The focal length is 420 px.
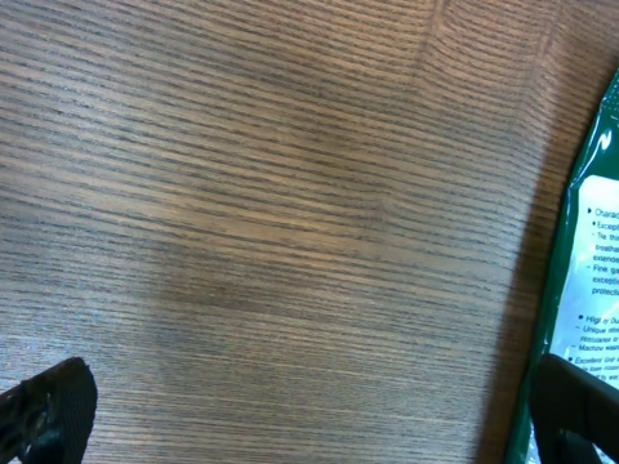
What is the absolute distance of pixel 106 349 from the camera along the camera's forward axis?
128mm

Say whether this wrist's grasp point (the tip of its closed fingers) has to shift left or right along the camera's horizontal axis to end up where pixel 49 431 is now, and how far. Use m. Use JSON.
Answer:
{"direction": "left", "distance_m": 0.048}

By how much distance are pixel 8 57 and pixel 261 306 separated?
96 mm

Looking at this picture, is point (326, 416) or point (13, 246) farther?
point (326, 416)

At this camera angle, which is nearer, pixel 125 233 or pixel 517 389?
pixel 125 233

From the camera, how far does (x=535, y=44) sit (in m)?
0.13

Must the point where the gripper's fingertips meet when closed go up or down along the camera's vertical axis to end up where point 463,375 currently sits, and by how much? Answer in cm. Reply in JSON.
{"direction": "down", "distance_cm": 1.9}

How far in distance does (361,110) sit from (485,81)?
4.1 cm

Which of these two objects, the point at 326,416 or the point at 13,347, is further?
the point at 326,416

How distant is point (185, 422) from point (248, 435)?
0.02 m

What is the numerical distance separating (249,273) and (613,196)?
0.12 metres

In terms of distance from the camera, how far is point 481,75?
128mm

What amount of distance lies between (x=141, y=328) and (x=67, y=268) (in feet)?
0.09

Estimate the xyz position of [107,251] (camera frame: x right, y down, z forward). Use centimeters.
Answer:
(-5.9, 0.6, 12.2)

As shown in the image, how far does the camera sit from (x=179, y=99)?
0.381 ft

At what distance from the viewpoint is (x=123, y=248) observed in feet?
0.40

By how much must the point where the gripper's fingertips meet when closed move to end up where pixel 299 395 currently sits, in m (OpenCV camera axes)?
(-0.003, 0.022, 0.047)

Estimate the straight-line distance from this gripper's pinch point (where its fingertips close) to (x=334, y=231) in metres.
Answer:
0.05

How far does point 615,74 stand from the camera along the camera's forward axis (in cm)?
12.6

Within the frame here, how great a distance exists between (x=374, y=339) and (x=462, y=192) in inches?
2.24

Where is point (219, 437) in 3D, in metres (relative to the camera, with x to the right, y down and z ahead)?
(-0.030, 0.070, 0.141)

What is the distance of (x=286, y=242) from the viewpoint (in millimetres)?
130

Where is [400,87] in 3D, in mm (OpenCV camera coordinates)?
(27, -43, 125)

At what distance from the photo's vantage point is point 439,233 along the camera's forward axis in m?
0.14

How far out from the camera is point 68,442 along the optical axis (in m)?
0.08
